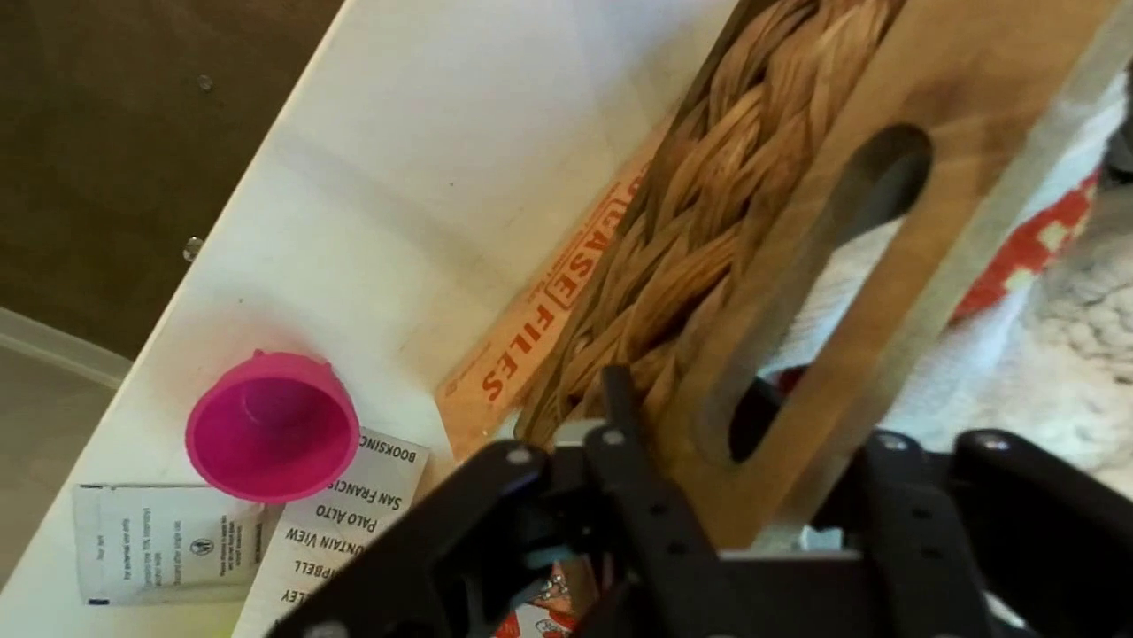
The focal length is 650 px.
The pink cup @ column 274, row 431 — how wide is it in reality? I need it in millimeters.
Roughly 62 millimeters.
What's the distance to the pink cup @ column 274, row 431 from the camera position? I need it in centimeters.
I'd estimate 27.2 centimeters.
